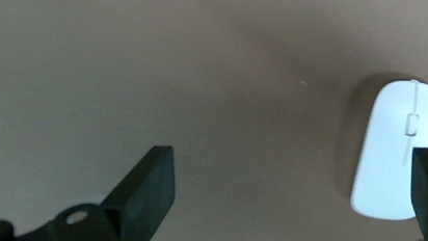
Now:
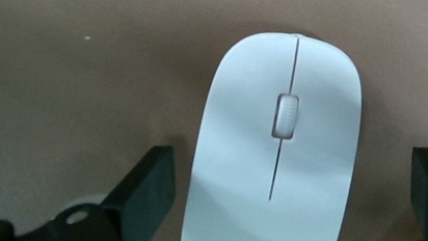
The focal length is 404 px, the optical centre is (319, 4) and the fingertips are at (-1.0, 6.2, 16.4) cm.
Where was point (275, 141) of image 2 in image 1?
[406, 137]
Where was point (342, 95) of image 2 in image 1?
out of view
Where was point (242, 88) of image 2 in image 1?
[388, 110]
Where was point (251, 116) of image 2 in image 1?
[393, 124]
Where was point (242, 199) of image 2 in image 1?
[388, 166]
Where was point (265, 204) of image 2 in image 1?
[400, 168]
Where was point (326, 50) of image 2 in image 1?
out of view
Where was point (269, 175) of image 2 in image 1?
[403, 154]
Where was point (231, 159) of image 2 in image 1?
[382, 146]
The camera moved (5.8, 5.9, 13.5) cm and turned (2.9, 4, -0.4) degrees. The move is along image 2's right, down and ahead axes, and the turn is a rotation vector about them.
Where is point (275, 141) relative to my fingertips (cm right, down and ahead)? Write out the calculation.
Same point in image 1: (406, 137)
Lens distortion: small
Corrected for the turn = (406, 137) rotated by (-2.9, -4, 0.4) degrees = (377, 159)
Disparity in x = 377 - 275 = 102 px
Pixels from centre = 377 - 319 = 58 px
Depth = (focal length * move right - pixels from centre * move ahead) / disparity = (404 * 5.8 - 58 * 13.5) / 102 = (2343.2 - 783) / 102 = 1560.2 / 102 = 15.3 cm
Right of the camera = (x - centre x) * depth / focal length = (275 - 319) * 15.3 / 404 = -1.7 cm
Down from the camera = (y - centre y) * depth / focal length = (141 - 4) * 15.3 / 404 = 5.2 cm
Offset = (right, down, depth) - fingertips = (-1.7, 5.2, 15.3) - (-1.0, 6.2, 16.4) = (-0.7, -1.0, -1.1) cm
Is that point where the fingertips would close? maybe
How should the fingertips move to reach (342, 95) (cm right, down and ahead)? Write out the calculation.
Same point in image 1: out of view, so can't triangulate
Depth by eye: about 15.6 cm
Right of the camera = (x - centre x) * depth / focal length = (342 - 319) * 15.6 / 404 = 0.9 cm
Down from the camera = (y - centre y) * depth / focal length = (95 - 4) * 15.6 / 404 = 3.5 cm
Offset = (right, down, depth) - fingertips = (0.9, 3.5, 15.6) - (-1.0, 6.2, 16.4) = (1.9, -2.7, -0.8) cm
Is that point where the fingertips would close? no
